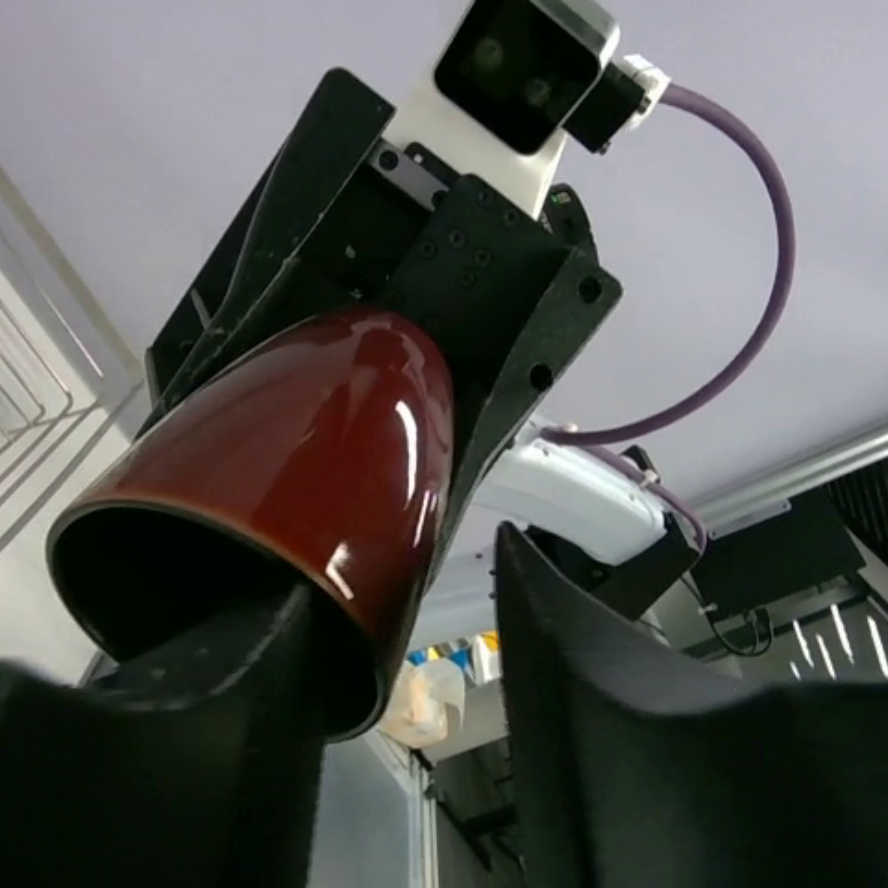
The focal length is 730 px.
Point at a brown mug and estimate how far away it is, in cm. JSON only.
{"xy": [300, 470], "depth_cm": 12.2}
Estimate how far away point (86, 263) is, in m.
0.72
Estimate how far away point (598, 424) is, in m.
0.80
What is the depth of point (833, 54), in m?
0.64
